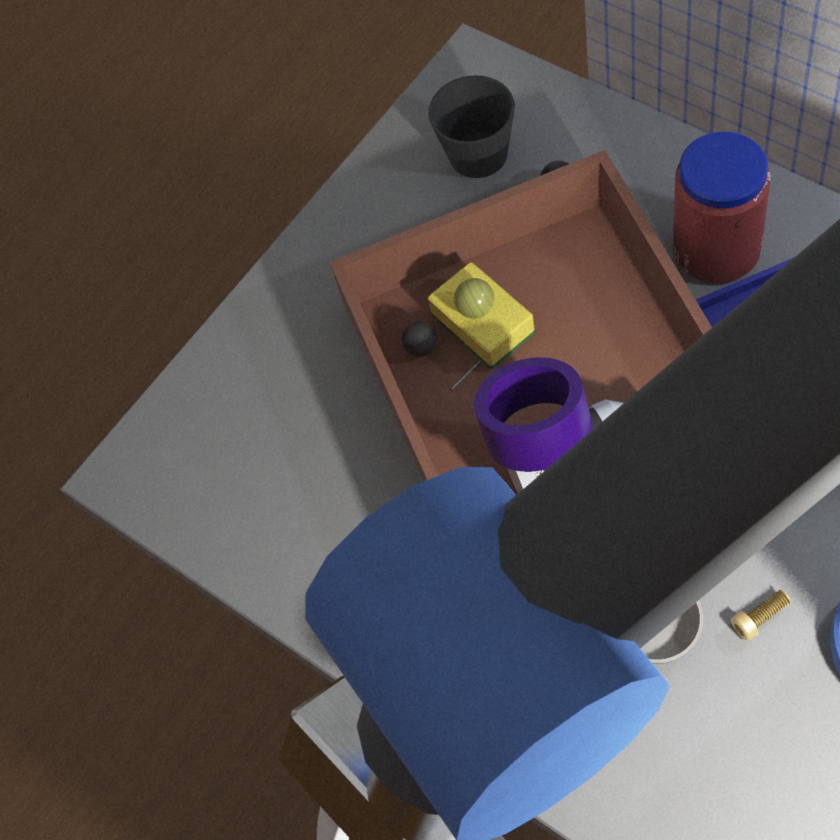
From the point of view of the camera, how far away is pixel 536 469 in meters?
1.290

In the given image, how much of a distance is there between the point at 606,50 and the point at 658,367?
0.730 meters

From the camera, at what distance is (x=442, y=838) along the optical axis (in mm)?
696

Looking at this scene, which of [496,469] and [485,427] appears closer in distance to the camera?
[485,427]

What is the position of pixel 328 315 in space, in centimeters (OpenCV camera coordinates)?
(-9.5, -10.8, 149.4)

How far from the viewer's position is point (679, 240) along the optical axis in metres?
1.423

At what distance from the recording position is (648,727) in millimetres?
1250

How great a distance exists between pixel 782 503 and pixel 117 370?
1.836 metres

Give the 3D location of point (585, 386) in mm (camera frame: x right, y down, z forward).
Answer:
(162, -32, 1411)

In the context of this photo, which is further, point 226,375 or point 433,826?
point 226,375

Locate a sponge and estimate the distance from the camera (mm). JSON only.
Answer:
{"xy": [487, 329], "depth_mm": 1411}

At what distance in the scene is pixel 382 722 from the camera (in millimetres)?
603

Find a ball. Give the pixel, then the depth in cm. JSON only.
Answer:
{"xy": [474, 298], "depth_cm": 138.7}

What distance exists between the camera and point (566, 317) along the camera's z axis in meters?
1.450

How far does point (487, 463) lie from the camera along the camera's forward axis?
1387 mm

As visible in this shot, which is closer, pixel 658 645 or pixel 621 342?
pixel 658 645

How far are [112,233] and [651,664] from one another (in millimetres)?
1985

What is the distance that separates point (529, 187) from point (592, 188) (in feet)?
0.255

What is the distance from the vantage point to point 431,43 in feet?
8.292
